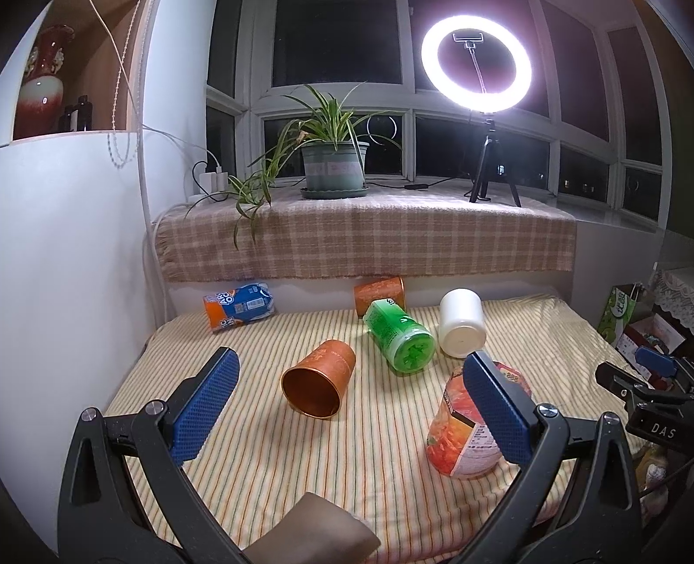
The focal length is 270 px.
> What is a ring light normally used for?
It gives even lighting for photos or video.
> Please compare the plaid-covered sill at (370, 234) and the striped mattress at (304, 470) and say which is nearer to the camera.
The striped mattress.
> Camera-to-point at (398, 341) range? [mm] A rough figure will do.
The point at (398, 341) sits about 318 millimetres away.
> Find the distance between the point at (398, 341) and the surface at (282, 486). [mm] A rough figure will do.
Estimated: 212 millimetres.
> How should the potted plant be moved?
Keep it upright, holding the pot.
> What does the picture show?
A gripper faces several containers lying or standing on a striped cloth, with a plant and a lit ring light on a ledge behind.
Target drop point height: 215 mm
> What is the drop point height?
The drop point height is 215 mm.
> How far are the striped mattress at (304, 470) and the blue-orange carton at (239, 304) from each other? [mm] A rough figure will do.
Just about 291 millimetres.
